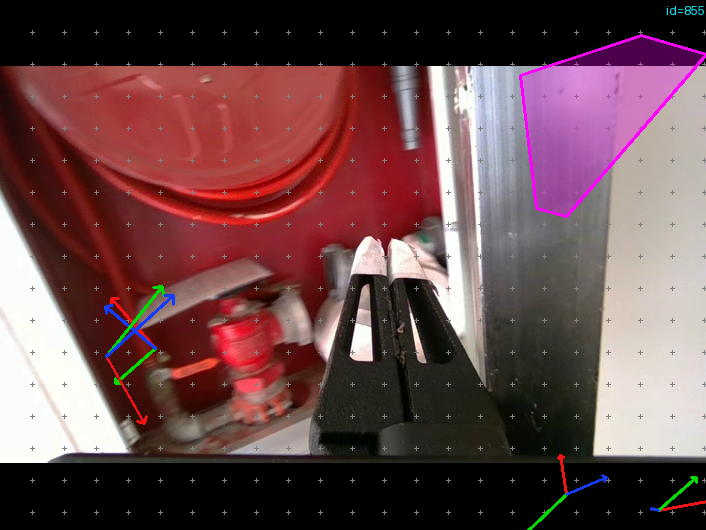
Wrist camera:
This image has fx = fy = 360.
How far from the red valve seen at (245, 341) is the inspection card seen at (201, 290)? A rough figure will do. 11 cm
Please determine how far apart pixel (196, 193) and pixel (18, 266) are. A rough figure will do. 21 cm
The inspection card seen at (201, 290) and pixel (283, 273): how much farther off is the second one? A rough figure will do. 16 cm
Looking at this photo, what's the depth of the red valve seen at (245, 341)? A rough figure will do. 59 cm
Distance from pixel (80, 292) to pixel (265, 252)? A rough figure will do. 30 cm
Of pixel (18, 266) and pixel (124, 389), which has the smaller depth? Pixel (18, 266)
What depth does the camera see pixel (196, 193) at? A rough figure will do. 49 cm
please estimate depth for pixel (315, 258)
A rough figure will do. 72 cm
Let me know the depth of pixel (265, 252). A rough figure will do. 68 cm
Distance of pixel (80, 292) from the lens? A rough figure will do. 56 cm
